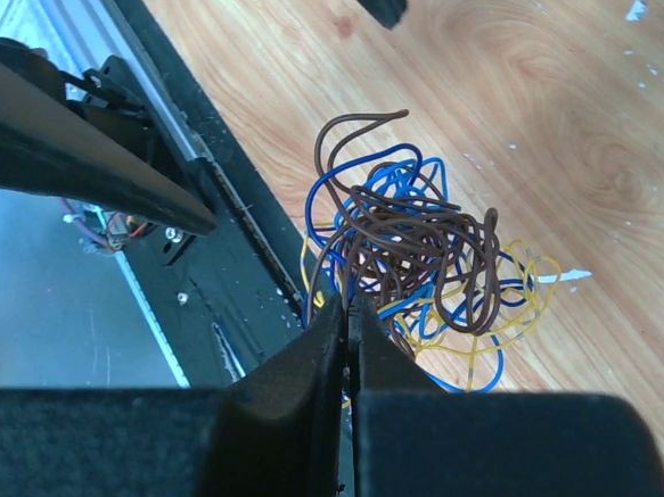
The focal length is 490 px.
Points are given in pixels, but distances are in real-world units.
The distance from the point at (30, 63) to the point at (150, 218) is 0.266m.
The Euclidean distance from the point at (314, 116) to the point at (57, 121) measures 0.236m.
Of the point at (286, 108) and the point at (57, 121), the more remote from the camera is the point at (286, 108).
